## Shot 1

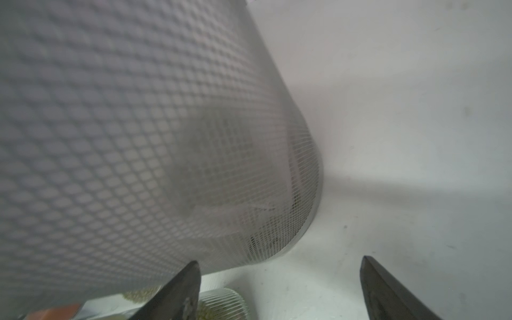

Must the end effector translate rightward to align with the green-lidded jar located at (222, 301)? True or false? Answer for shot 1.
False
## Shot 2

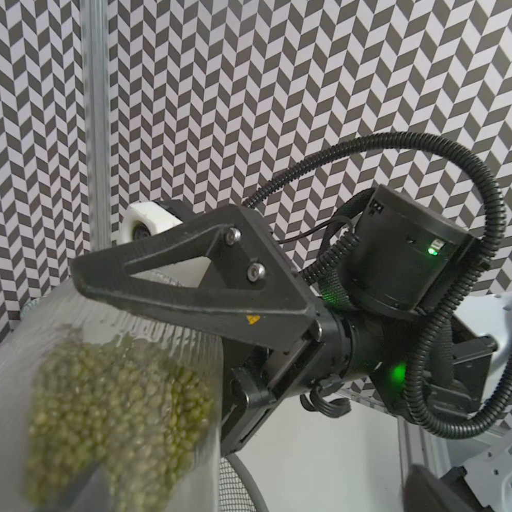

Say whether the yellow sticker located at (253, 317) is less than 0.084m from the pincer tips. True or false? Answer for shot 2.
True
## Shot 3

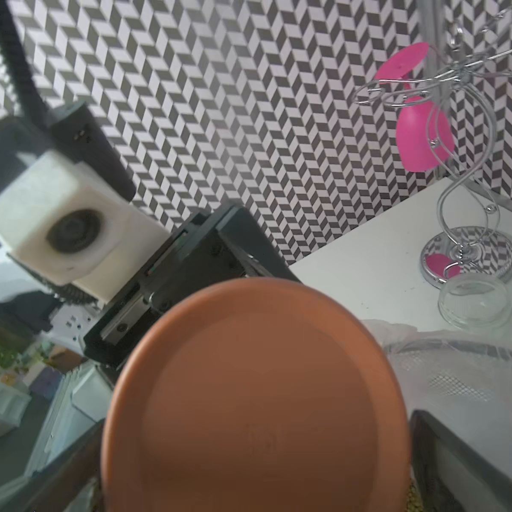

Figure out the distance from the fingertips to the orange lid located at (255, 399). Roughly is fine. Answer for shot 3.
Approximately 0.02m
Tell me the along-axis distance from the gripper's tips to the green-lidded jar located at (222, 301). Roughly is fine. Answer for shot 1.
Approximately 0.05m
